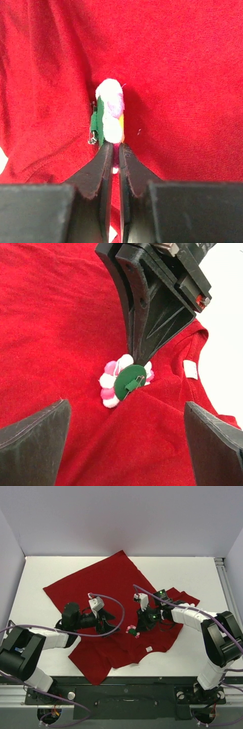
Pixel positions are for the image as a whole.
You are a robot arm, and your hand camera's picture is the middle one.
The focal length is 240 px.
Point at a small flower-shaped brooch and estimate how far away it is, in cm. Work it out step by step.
Position in the image: (125, 381)
Edges: (112, 360), (132, 391)
Span in pixels = sqrt((132 - 112)**2 + (391 - 360)**2) = 37 px
Actual span ~ 4.0 cm
Distance from the camera = focal length * actual span / span in pixels = 240 * 4.0 / 37 = 25.9 cm
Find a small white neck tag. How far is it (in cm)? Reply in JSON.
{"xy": [190, 369], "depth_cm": 32.4}
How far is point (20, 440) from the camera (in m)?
0.086
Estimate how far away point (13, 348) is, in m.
0.262
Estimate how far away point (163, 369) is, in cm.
31.2
